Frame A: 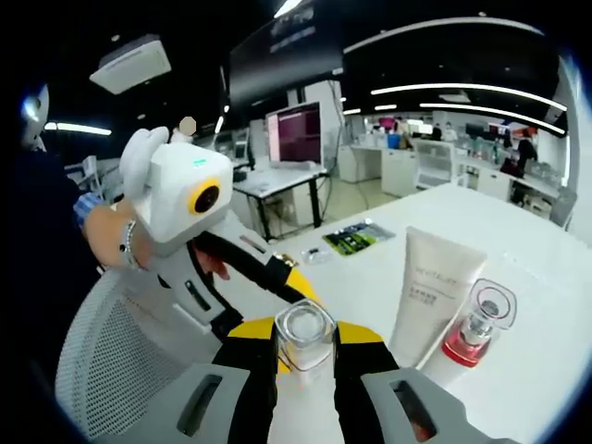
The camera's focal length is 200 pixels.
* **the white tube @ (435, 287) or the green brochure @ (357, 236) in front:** the white tube
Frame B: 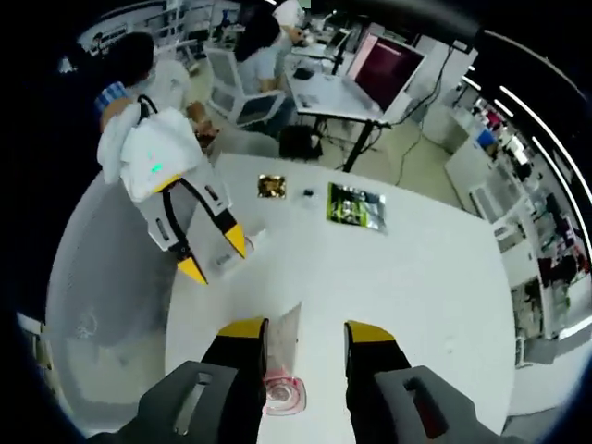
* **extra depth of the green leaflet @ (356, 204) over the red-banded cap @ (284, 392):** 34 cm
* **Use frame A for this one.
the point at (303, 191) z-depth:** 202 cm
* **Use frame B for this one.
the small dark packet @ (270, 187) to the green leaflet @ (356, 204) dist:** 20 cm
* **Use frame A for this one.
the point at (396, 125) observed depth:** 384 cm
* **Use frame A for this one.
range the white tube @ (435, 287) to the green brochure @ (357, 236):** 38 cm
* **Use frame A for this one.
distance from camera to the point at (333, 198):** 306 cm
